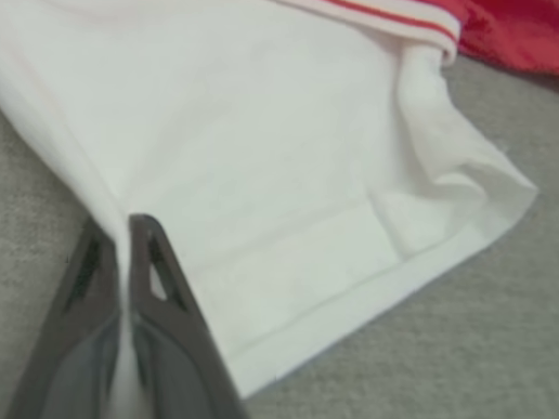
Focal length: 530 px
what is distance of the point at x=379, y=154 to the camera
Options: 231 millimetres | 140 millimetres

140 millimetres

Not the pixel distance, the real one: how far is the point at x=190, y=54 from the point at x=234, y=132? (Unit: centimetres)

2.4 centimetres

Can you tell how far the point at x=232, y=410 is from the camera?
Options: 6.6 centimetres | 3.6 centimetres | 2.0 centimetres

6.6 centimetres

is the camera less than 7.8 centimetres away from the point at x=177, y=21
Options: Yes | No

No

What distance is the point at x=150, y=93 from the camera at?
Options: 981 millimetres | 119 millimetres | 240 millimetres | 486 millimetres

119 millimetres

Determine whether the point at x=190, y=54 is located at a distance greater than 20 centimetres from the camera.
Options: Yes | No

No

